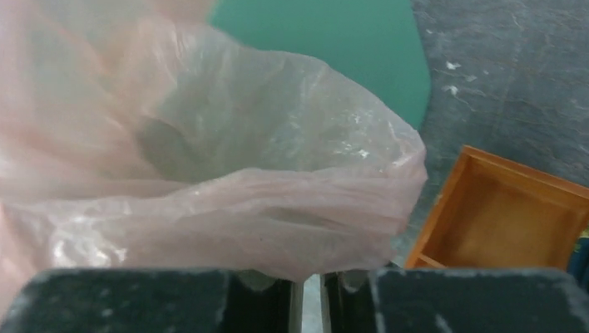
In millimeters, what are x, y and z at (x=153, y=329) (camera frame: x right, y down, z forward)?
(-12, 14, 31)

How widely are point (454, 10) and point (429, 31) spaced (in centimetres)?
3.0

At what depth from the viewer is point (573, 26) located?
28.2cm

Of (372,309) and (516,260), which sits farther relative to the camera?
(516,260)

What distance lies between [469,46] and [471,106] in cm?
6.0

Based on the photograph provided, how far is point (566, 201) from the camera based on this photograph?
0.778 feet

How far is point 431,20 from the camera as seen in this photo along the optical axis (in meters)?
0.349

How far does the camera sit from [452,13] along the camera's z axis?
339 mm

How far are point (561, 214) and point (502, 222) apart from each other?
39mm

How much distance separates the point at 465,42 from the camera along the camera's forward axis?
32.6cm

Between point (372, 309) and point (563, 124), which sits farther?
point (563, 124)

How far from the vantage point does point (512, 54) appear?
30.1 centimetres

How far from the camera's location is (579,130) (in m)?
0.262

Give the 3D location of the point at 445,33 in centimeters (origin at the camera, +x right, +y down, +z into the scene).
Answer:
(14.6, -12.9, 33.8)

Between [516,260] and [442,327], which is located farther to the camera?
[516,260]

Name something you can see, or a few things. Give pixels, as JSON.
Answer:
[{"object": "bin", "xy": [330, 22]}]

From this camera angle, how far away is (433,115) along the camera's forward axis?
1.062 ft

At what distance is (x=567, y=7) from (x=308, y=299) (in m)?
0.345
